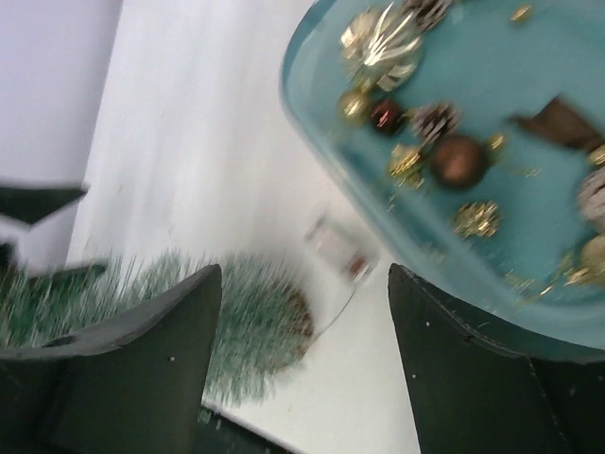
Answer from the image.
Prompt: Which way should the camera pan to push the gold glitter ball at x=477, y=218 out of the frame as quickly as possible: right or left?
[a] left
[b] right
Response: a

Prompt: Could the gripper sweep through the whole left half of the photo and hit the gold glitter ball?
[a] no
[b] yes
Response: a

